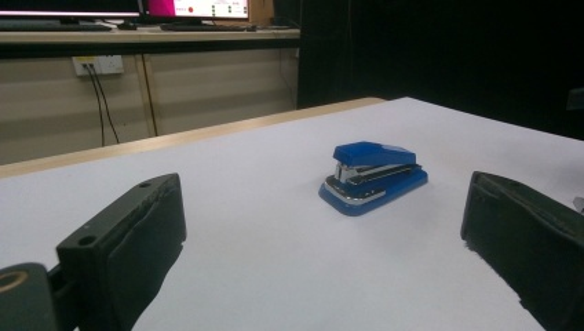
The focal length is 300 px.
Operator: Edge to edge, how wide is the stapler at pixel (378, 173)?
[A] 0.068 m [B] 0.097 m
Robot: A
